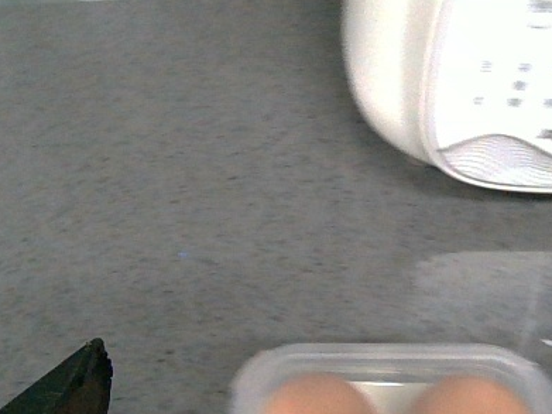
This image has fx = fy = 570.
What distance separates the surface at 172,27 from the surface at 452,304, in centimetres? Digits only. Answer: 32.4
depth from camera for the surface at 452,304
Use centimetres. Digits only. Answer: 25.4
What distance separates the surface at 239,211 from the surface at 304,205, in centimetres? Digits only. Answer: 3.5
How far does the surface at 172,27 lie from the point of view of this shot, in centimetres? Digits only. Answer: 46.2
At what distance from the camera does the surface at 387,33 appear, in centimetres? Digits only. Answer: 26.1
